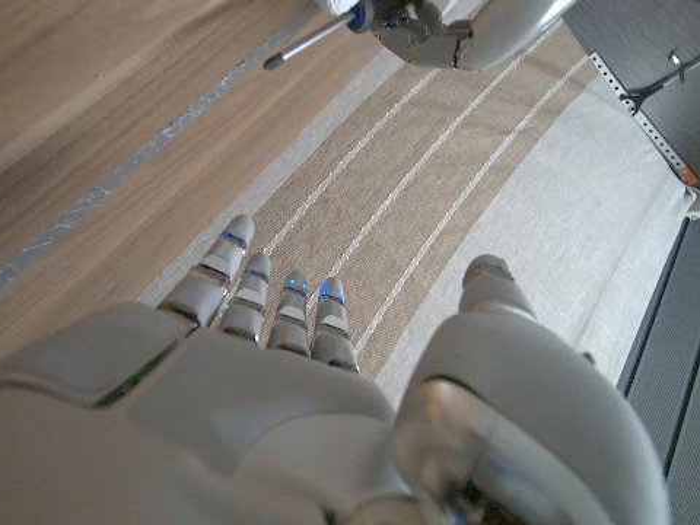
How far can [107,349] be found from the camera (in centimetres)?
5.8

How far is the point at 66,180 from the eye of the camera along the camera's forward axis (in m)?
0.204

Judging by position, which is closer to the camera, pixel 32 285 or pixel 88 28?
pixel 88 28

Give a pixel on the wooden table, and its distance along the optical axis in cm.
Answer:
(21,131), 15.6 cm

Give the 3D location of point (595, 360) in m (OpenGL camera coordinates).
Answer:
(0.494, -0.186, -0.703)

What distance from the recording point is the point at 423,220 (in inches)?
24.85

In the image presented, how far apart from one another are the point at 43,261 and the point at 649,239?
1120 mm

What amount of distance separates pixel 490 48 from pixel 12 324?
1.479ft

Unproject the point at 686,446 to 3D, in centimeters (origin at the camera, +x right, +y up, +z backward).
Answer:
(103.2, -53.0, -109.2)

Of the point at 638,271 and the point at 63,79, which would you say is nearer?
the point at 63,79

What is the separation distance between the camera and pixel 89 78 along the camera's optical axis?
17.0 centimetres

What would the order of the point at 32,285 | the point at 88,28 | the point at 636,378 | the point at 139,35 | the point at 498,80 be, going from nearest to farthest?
the point at 88,28 < the point at 139,35 < the point at 32,285 < the point at 498,80 < the point at 636,378

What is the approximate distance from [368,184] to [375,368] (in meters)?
0.305

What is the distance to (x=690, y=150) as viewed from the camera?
5.444ft

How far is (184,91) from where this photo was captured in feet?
0.813

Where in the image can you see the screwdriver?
[315,35]

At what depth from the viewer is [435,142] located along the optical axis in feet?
2.222

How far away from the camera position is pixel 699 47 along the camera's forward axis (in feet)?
4.829

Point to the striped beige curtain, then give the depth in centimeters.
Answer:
[473, 174], 69.2 centimeters

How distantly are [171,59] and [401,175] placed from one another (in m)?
0.477
